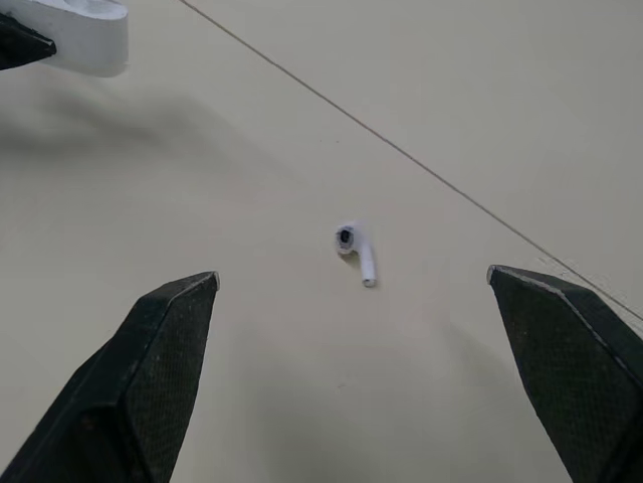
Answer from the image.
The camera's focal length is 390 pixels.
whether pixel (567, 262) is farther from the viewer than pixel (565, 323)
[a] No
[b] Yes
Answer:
b
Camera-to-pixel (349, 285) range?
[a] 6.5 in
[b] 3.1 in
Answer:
a
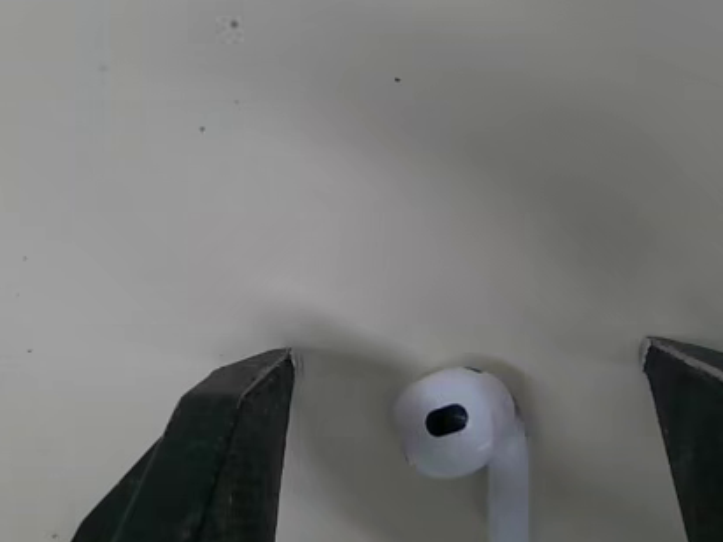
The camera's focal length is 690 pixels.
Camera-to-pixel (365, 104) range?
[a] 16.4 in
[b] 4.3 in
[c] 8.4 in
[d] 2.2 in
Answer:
b
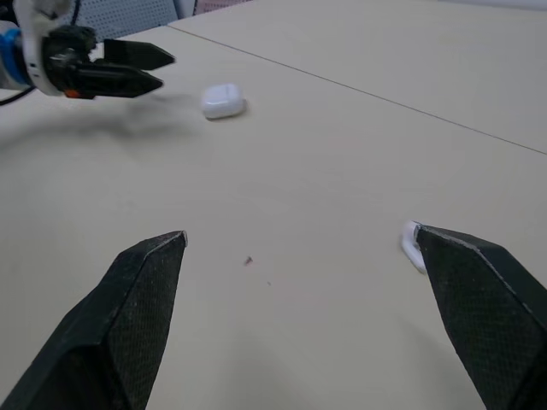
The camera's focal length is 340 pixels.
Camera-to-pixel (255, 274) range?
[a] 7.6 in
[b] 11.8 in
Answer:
a
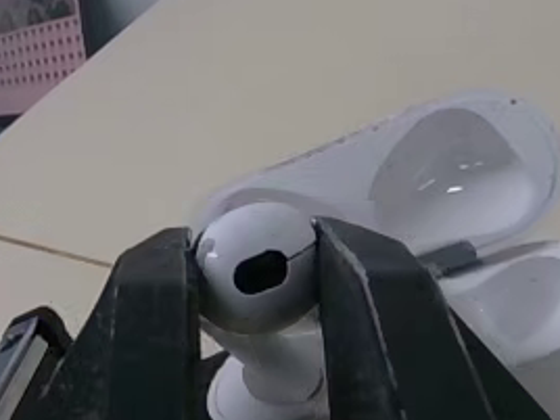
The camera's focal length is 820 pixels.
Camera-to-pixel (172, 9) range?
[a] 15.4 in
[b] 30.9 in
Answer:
b
